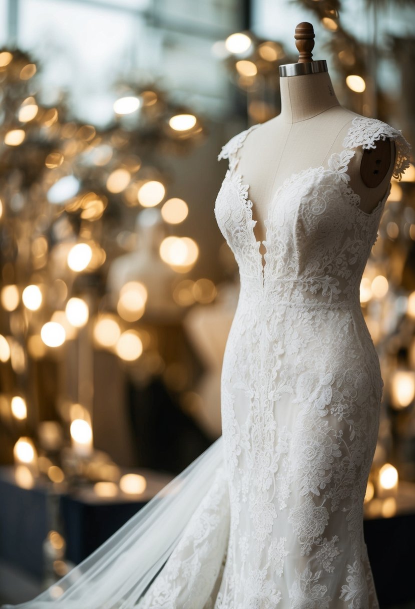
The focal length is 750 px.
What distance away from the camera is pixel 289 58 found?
4.19 metres

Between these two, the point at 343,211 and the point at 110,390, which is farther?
the point at 110,390

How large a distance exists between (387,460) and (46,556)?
1.82 m

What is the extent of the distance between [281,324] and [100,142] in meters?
2.74

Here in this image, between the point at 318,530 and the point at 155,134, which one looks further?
the point at 155,134

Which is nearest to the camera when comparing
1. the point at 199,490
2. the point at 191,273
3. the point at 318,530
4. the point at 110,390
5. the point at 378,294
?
the point at 318,530

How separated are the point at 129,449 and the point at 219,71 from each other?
485 centimetres

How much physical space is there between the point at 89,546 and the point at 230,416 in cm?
196

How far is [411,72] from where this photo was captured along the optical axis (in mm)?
5316

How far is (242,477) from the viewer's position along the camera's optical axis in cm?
226

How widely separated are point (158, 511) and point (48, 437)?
2.86m

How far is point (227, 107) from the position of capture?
8984 mm

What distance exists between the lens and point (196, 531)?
2.33m

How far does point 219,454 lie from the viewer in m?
2.50

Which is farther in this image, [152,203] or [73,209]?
[152,203]

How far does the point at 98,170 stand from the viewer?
15.3ft

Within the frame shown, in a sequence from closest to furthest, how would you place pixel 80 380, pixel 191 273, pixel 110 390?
pixel 80 380
pixel 110 390
pixel 191 273

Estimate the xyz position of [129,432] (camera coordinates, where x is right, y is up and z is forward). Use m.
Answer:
(-0.67, -1.09, 6.39)

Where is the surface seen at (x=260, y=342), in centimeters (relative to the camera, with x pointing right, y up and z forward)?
(16, -11, 222)

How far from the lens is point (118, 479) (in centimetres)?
439

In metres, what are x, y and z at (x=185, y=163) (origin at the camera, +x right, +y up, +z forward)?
(-0.26, 1.68, 8.90)

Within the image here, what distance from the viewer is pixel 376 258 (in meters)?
3.88

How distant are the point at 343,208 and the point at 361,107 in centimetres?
191
